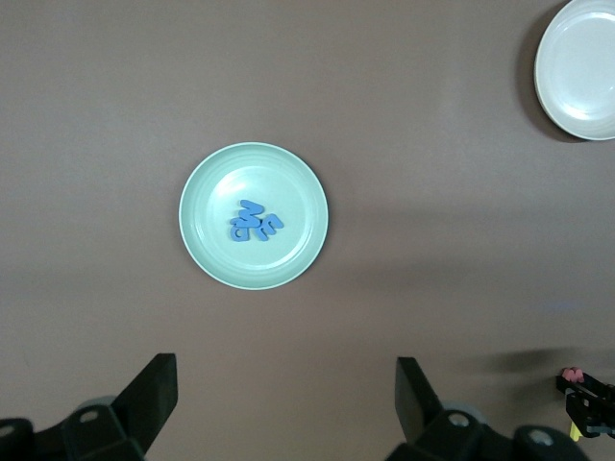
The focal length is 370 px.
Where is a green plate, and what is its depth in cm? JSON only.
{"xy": [233, 237], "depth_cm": 51.8}
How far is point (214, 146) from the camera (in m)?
0.51
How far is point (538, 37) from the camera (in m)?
0.52
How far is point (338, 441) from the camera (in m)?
0.59
